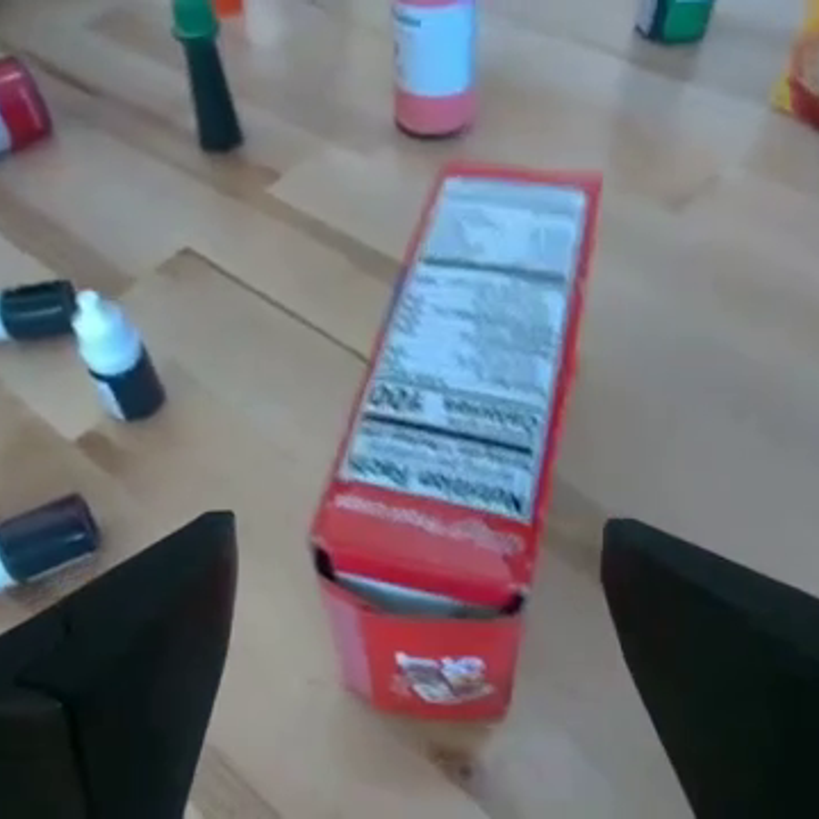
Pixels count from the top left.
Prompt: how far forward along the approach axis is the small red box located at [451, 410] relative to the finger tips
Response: approx. 1.7 inches

